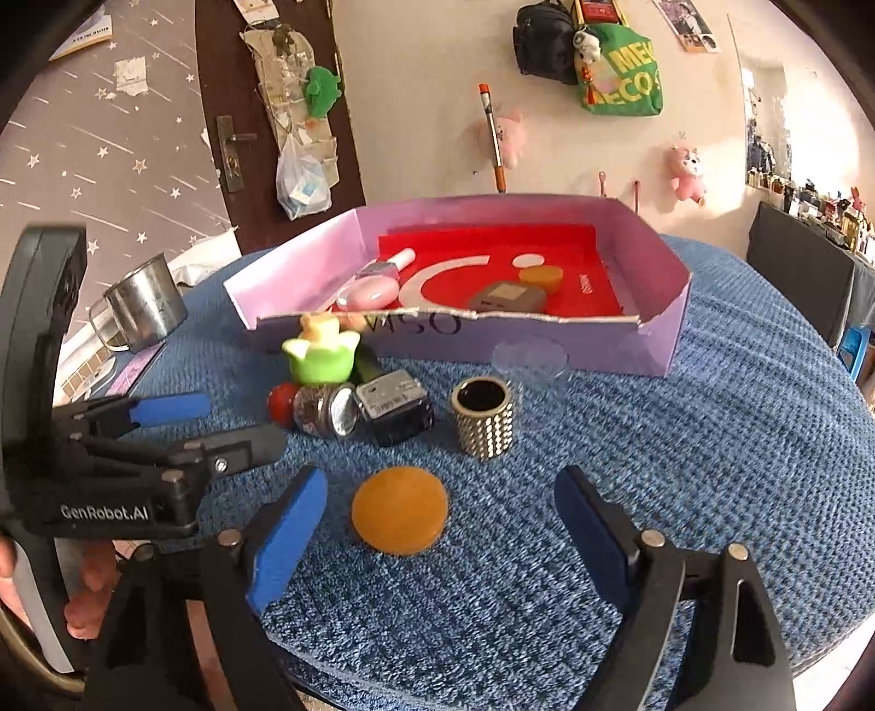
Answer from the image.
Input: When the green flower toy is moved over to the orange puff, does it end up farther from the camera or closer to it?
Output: closer
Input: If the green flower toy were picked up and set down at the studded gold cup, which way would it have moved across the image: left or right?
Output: right
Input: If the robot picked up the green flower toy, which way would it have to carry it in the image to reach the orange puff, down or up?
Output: down
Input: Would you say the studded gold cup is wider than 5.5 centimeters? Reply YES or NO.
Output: NO.
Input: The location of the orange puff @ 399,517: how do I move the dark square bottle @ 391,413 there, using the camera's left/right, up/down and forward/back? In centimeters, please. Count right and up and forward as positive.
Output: [+0.8, -3.5, -4.1]
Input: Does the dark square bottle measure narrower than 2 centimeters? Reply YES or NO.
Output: NO.
